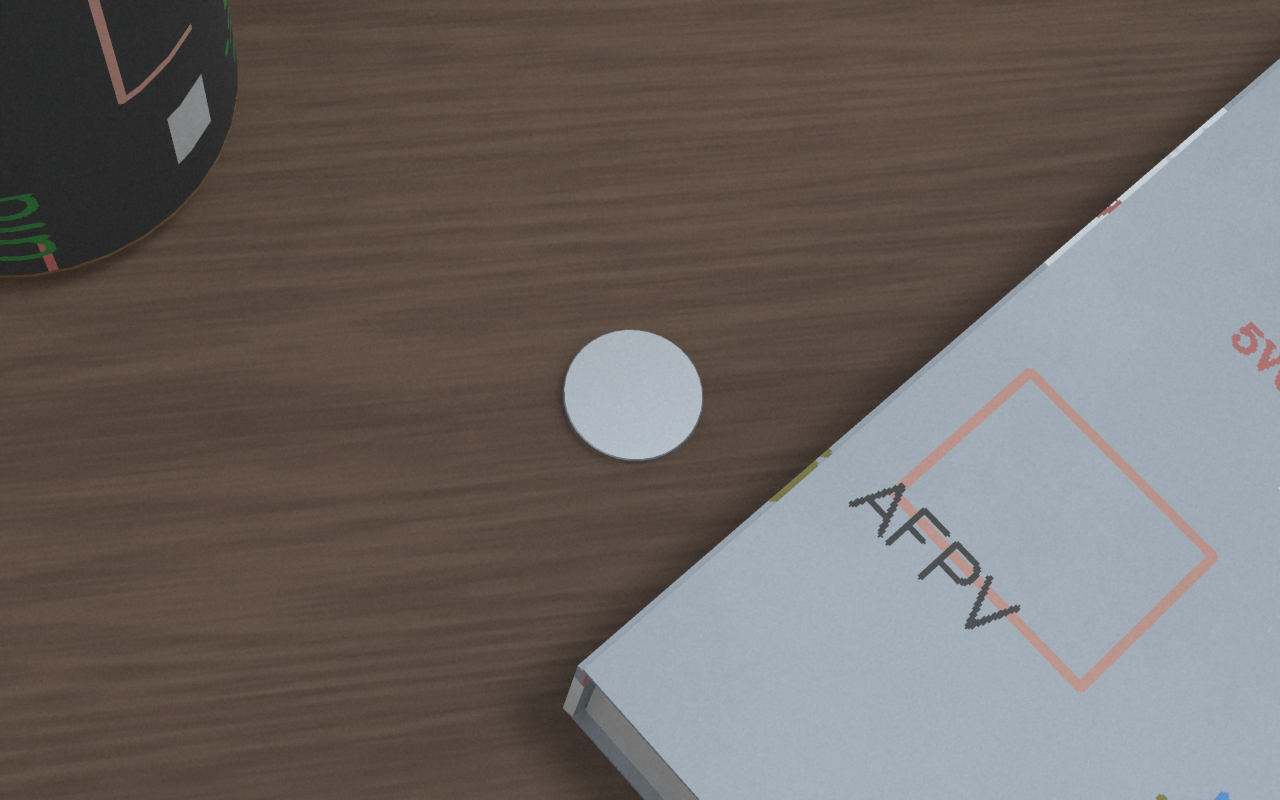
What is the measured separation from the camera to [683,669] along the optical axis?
0.24 meters

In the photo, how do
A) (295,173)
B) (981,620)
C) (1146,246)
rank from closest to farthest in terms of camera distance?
(981,620) → (1146,246) → (295,173)

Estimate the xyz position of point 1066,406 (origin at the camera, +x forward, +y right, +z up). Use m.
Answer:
(0.265, 0.060, -0.001)

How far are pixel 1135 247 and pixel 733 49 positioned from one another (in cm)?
7.7

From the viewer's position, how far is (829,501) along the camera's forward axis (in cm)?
25.6

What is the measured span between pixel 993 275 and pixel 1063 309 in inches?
1.33

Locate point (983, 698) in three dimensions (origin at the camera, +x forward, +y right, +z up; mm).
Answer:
(248, 46, -40)

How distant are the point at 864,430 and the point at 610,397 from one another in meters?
0.04

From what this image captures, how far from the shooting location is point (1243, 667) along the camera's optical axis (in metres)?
0.25

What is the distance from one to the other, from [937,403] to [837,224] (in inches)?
1.99

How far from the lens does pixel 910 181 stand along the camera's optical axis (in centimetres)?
30.7

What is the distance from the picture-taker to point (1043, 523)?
25.8 centimetres

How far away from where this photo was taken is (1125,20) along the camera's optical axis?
324 millimetres

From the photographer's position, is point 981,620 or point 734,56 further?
point 734,56

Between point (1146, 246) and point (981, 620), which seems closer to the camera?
point (981, 620)

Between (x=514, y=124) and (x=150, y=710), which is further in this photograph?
(x=514, y=124)

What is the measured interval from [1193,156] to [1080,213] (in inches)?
1.16

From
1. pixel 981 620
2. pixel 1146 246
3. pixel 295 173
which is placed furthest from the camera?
pixel 295 173

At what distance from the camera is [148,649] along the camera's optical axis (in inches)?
10.49

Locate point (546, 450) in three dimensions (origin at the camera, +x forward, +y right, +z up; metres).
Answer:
(0.284, -0.014, -0.008)

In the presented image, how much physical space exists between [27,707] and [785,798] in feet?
0.35

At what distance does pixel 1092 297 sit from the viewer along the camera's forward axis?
0.27 meters

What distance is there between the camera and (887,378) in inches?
11.59
